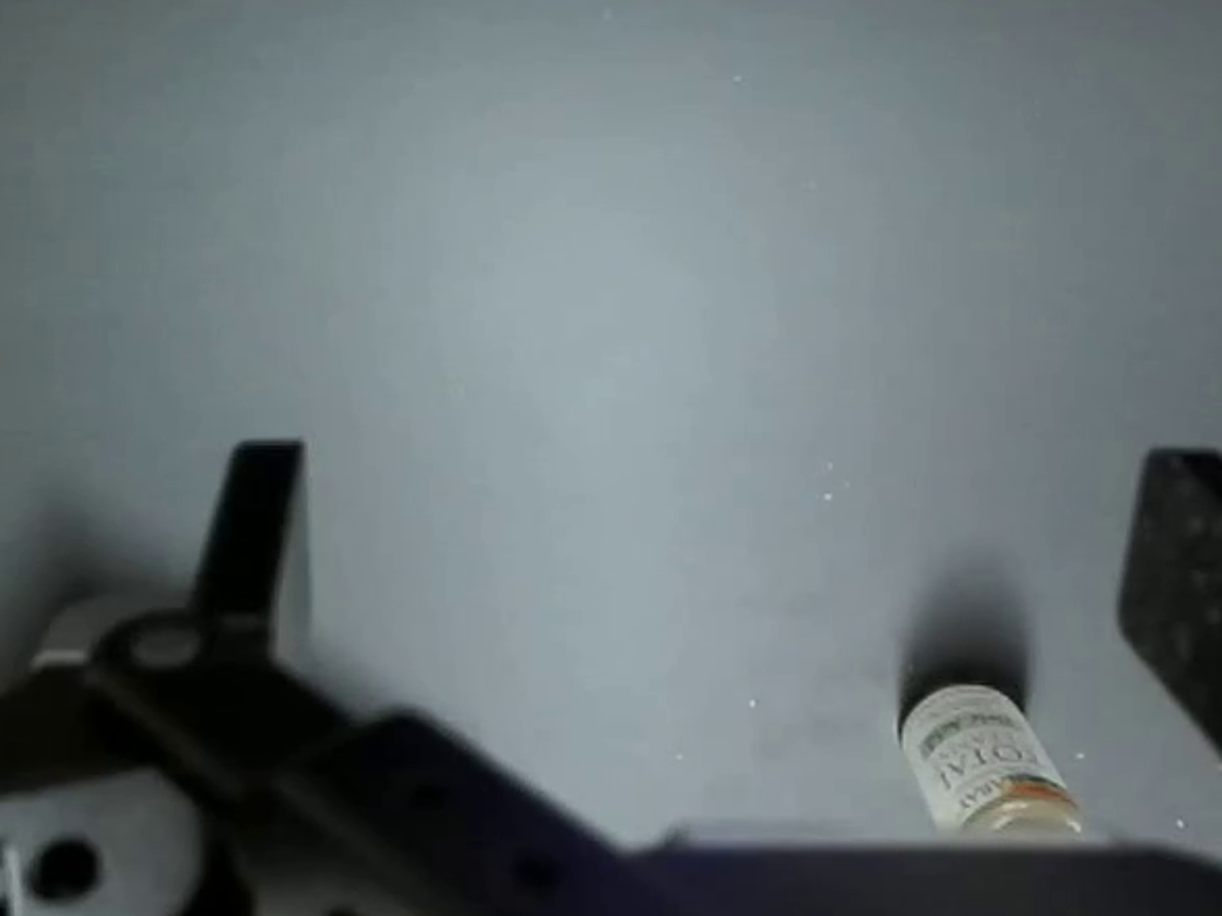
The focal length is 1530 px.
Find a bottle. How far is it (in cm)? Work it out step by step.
Pixel: (973, 760)
Opposite edges: (928, 805), (1043, 747)
Span in the image = √((1043 − 928)² + (805 − 747)²) = 129 px
Physical span ≈ 4.9 cm
Distance = focal length × physical span ÷ span in the image = 1530 × 4.9 ÷ 129 = 58.1 cm
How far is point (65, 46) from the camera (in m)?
0.556
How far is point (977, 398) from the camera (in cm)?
58.5
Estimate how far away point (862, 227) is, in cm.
56.6
